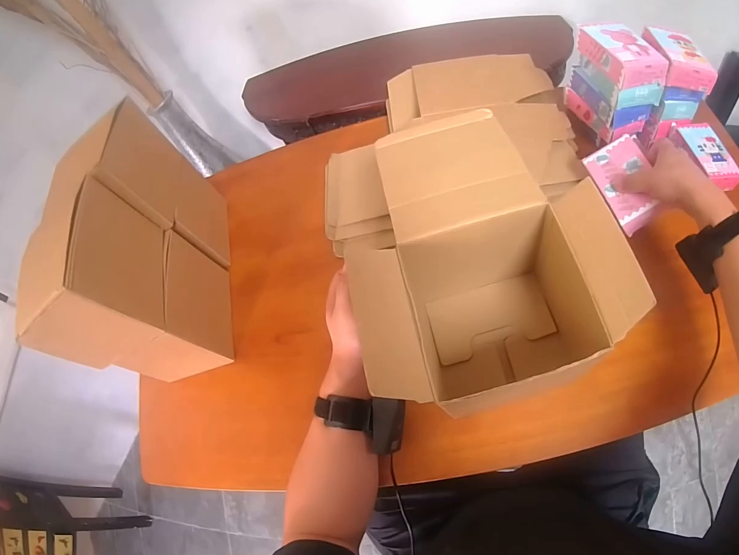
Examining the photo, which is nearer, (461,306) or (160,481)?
(461,306)

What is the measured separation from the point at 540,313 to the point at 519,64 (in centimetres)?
43.2

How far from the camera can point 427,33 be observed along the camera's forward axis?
769 mm

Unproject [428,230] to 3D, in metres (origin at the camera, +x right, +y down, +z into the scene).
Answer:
(0.055, -0.044, 0.344)

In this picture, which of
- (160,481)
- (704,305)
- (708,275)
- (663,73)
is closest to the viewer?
(708,275)

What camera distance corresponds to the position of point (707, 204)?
0.250 m

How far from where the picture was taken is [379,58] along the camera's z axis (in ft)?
2.520

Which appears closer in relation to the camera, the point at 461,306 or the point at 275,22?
the point at 461,306

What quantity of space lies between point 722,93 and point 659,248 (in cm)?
98.3

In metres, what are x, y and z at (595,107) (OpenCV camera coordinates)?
(0.315, -0.256, 0.427)

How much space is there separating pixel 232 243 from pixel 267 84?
44.7 cm

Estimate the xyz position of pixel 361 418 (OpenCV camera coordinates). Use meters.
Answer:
(-0.011, 0.149, 0.379)

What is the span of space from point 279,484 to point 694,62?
805mm

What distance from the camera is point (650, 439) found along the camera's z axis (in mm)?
884

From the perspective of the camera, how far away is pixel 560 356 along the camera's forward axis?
386mm

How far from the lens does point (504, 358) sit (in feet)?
1.331

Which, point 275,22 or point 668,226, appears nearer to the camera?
point 668,226

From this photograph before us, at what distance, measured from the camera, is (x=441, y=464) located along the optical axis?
1.261 ft

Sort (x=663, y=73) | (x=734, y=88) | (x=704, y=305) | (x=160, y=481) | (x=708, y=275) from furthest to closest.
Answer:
(x=734, y=88)
(x=160, y=481)
(x=704, y=305)
(x=663, y=73)
(x=708, y=275)

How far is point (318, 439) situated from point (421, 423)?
0.122m

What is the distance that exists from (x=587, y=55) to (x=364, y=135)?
404 mm

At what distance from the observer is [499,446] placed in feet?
1.227

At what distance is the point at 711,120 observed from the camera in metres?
0.460
